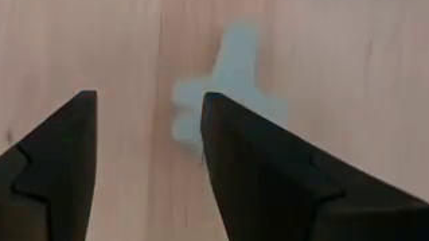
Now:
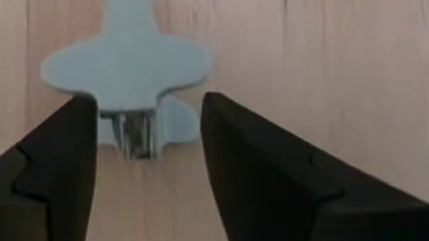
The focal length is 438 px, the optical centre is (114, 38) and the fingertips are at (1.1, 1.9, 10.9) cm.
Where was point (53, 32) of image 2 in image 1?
[178, 62]
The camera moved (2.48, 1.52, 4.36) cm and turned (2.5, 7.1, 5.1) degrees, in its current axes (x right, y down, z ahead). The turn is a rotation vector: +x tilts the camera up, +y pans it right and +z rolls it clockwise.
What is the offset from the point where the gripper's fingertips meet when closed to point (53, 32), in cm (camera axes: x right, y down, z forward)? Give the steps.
Same point in image 1: (178, 62)
Lens distortion: small
With the camera's turn undone = (178, 62) rotated by (-2.5, -7.1, -5.1) degrees = (126, 78)
Shift in x = 126 − 53 = 73 px
Pixels from centre = 126 − 114 = 12 px
Depth = (focal length × move right − pixels from centre × move ahead) ÷ shift = (438 × 2.48 − 12 × 4.36) ÷ 73 = (1086.24 − 52.32) ÷ 73 = 1033.92 ÷ 73 = 14.2 cm
Right of the camera = (x − centre x) × depth ÷ focal length = (53 − 114) × 14.2 ÷ 438 = -2.0 cm
Down from the camera = (y − centre y) × depth ÷ focal length = (32 − 38) × 14.2 ÷ 438 = -0.2 cm
From the fingertips = (right, down, depth) − fingertips = (-2.0, -0.2, 14.2) − (1.1, 1.9, 10.9) = (-3.1, -2.1, 3.3) cm
If I closed now, would that point be between the fingertips? no
